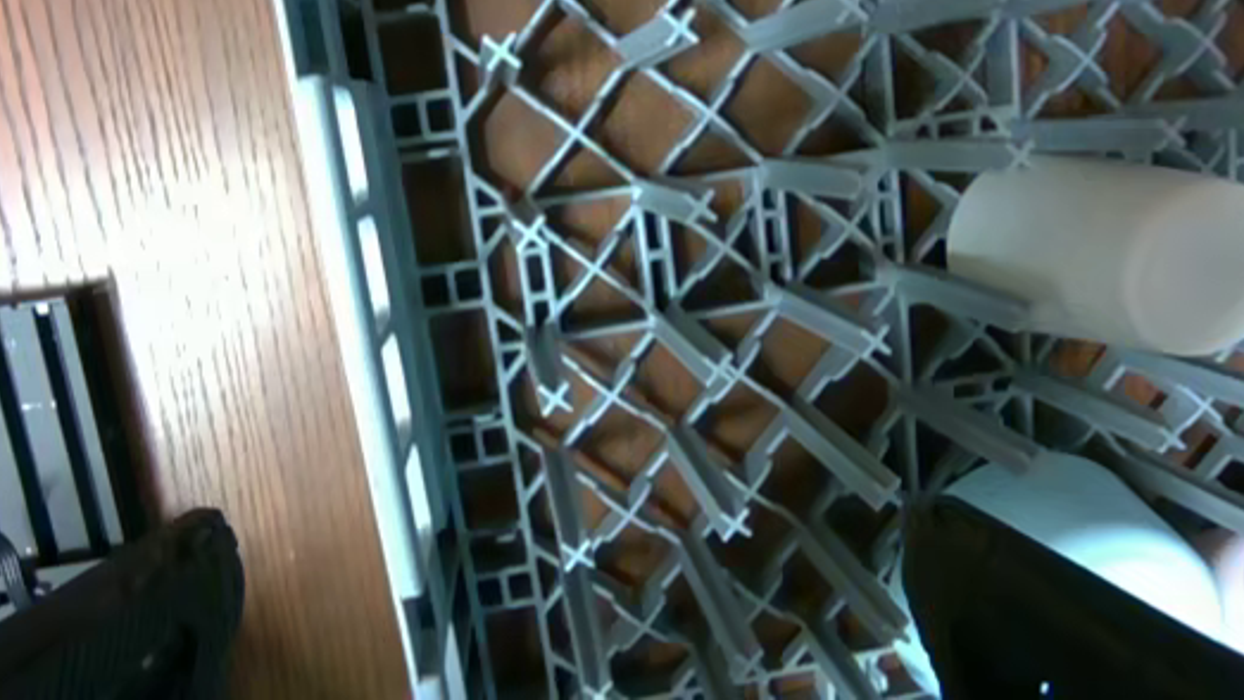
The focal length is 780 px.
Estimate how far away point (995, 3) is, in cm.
30.1
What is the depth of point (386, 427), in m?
0.234
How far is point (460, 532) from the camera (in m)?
0.327
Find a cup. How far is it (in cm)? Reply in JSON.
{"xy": [1126, 260], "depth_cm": 24.2}
